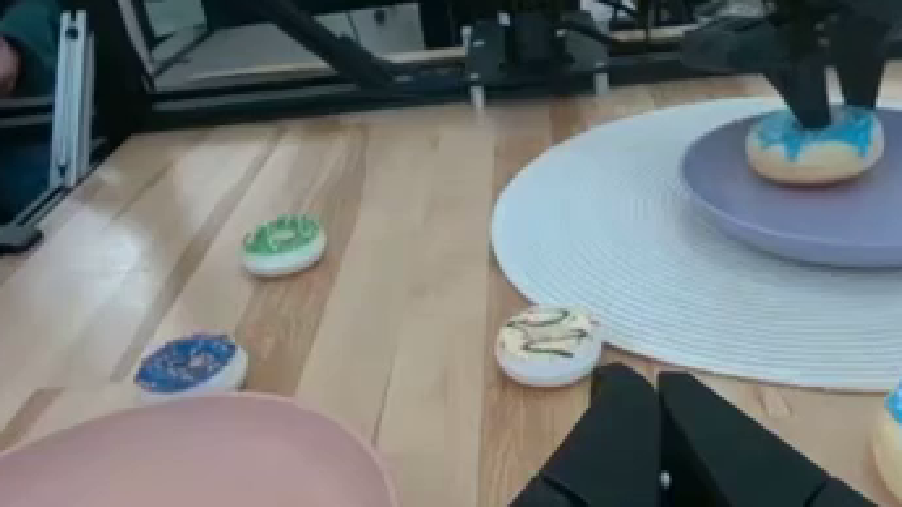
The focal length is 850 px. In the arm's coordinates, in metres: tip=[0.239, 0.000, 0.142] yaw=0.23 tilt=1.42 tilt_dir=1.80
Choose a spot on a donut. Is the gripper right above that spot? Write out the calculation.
Donut: pixel (814, 147)
Where the gripper would land: below the image
Gap right in the image ≈ 0.130 m
Gap up in the image ≈ 0.390 m
Image right, in the arm's axes = (cos(yaw), sin(yaw)) = (cos(0.23), sin(0.23)) = (0.974, 0.228)
Image up, in the arm's axes = (-sin(yaw), cos(yaw)) = (-0.228, 0.974)
Move = gap right · image right + gap up · image up = 0.130 · (0.974, 0.228) + 0.390 · (-0.228, 0.974) = (0.038, 0.410) m
Goal = tip + move = (0.239, 0.000) + (0.038, 0.410) = (0.277, 0.410) m
Distance to move = √(0.038² + 0.410²) = 0.412 m
Lined up (within 0.02 m)? 0.412 ≥ 0.02, so no
